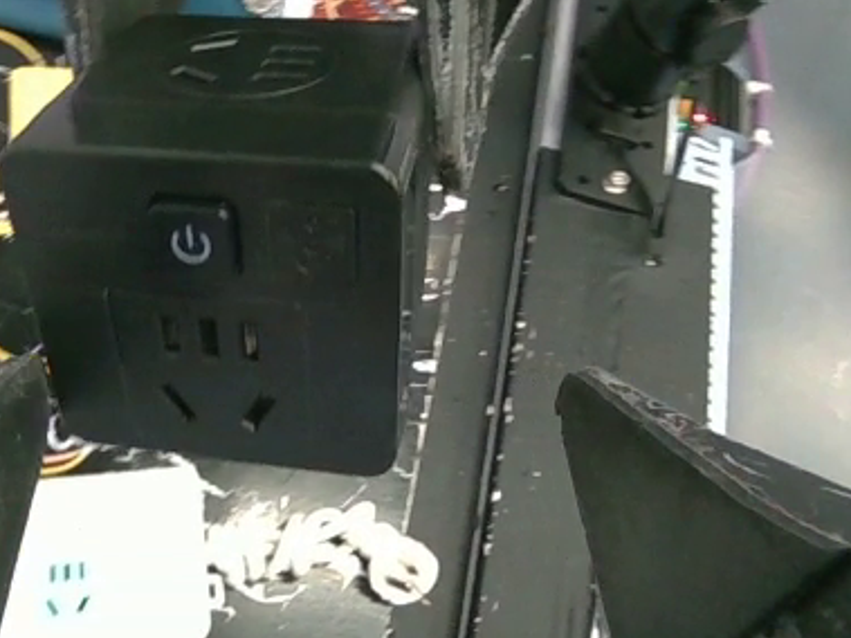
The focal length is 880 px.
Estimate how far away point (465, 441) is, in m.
0.48
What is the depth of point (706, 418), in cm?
49.9
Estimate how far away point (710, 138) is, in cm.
58.4
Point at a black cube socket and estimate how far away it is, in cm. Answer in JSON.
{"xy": [218, 192], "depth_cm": 12.0}
